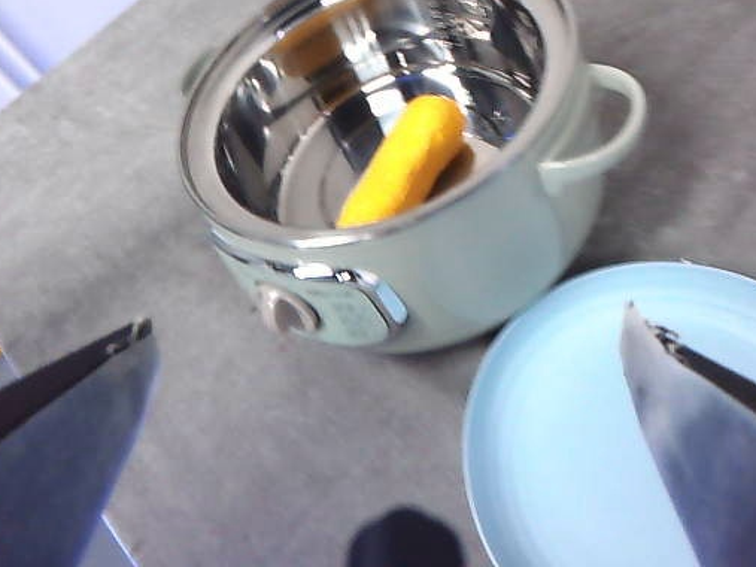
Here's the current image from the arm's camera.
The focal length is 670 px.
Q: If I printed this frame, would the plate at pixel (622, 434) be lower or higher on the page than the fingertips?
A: The plate at pixel (622, 434) is lower in the frame.
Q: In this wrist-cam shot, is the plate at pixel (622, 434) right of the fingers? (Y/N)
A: Y
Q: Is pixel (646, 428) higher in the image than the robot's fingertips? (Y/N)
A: N.
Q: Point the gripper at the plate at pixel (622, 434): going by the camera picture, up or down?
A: The gripper should go down.
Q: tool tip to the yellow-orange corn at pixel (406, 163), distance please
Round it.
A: About 11 in from the yellow-orange corn at pixel (406, 163).
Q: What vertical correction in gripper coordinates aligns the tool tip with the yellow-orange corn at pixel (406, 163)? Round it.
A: In the gripper's frame, the vertical correction needed to align with the yellow-orange corn at pixel (406, 163) is 2 in down.
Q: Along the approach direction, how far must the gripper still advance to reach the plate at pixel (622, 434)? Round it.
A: 7 in.
